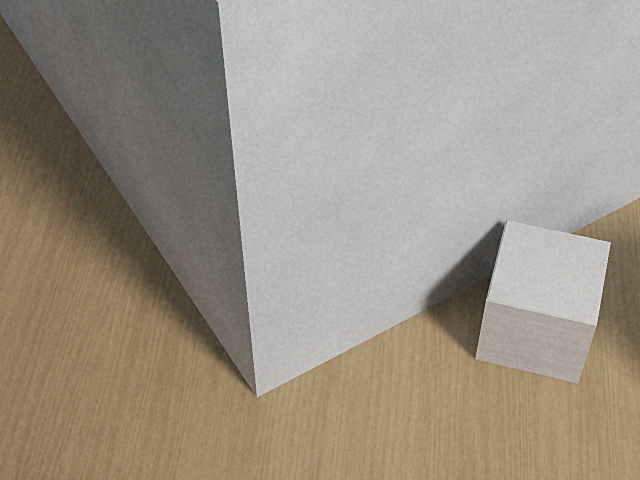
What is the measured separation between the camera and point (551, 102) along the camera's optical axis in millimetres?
461

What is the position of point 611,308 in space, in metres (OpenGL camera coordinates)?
(0.137, -0.032, -0.525)

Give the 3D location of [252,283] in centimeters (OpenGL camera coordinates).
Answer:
(-2.6, -1.7, -43.3)

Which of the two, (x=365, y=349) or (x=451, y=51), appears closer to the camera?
(x=451, y=51)

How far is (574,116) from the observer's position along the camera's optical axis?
0.48m

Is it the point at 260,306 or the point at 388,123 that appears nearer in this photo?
the point at 388,123

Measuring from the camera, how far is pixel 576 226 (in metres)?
0.55

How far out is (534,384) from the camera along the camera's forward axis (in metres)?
0.50

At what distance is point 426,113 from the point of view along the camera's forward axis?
0.42 metres

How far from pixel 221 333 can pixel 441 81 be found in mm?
164

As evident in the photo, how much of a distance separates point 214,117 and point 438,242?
0.15 meters

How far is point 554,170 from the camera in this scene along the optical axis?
50.2 centimetres

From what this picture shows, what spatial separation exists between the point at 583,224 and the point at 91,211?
0.811 ft

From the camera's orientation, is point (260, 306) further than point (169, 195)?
No

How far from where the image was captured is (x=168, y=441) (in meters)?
0.48

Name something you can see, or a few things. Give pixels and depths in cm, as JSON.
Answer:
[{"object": "cube", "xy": [543, 301], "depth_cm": 47.0}]

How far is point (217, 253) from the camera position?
45.0 cm

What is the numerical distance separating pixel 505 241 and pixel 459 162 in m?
0.06
